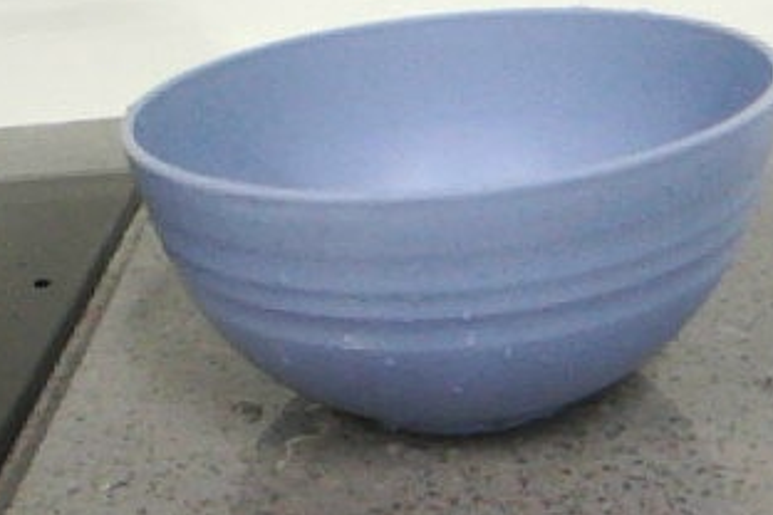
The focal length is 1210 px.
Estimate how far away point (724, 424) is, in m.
0.281
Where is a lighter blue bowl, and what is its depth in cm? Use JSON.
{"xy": [449, 221], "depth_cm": 21.9}
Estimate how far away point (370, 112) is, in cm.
34.4
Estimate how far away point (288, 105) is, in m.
0.337
